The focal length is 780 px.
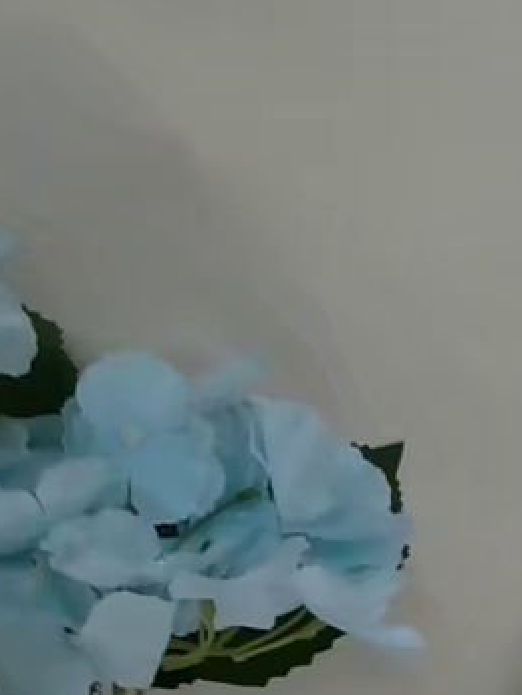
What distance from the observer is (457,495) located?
0.28 meters

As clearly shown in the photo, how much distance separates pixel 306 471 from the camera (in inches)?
8.37

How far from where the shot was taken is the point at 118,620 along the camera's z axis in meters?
0.18

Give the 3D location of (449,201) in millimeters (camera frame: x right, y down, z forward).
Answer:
(66, -50, 274)

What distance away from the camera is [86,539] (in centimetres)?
18.3

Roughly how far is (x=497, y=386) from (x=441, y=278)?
0.142 feet

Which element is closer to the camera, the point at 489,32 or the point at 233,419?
the point at 233,419

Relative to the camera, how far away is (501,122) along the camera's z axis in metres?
0.27

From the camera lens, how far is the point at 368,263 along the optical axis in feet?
0.90

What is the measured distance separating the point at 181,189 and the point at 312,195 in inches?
1.75

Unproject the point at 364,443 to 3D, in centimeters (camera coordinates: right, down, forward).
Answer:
(3.7, 3.4, 27.5)

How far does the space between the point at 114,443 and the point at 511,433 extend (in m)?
0.15

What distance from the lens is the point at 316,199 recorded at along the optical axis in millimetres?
271

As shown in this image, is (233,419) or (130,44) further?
(130,44)

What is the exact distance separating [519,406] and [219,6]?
0.562 ft

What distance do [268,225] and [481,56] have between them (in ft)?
0.31

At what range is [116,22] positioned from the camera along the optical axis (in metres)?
0.27

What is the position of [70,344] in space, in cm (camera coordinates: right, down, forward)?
(-6.4, -0.1, 26.7)

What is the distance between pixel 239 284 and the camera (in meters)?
0.27

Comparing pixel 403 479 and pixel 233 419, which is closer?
pixel 233 419

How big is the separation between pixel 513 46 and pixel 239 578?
8.01 inches
